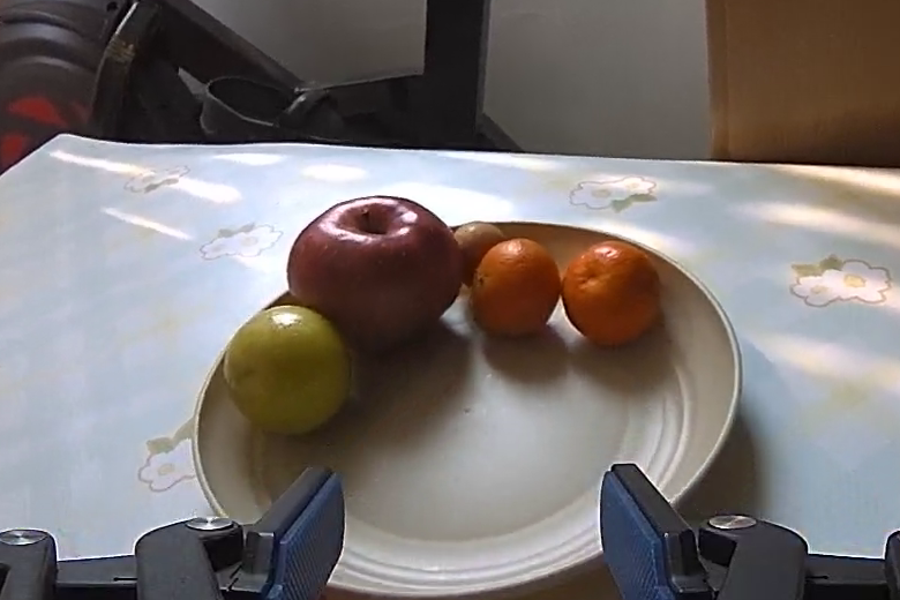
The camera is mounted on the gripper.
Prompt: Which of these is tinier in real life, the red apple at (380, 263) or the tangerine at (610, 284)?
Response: the tangerine

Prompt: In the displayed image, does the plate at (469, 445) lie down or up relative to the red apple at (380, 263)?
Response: down

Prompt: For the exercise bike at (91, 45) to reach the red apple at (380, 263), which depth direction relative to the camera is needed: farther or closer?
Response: closer

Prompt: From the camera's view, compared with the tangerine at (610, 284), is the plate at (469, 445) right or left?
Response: left

